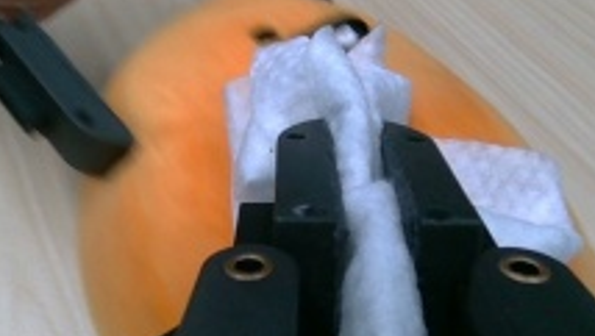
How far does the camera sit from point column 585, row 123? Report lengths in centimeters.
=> It's about 26.6 cm away.
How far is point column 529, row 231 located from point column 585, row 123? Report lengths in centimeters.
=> Approximately 19.0 cm.
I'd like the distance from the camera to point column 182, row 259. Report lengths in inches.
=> Maybe 4.0 in.
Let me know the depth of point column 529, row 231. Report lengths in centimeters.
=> The depth is 10.1 cm.
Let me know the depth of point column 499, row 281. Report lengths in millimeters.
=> Somewhere near 66 mm.
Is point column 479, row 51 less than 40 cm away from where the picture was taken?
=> yep
